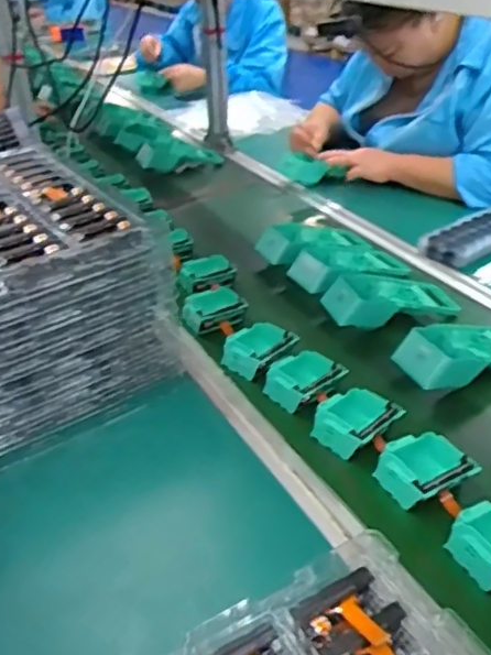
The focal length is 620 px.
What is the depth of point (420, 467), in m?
0.604
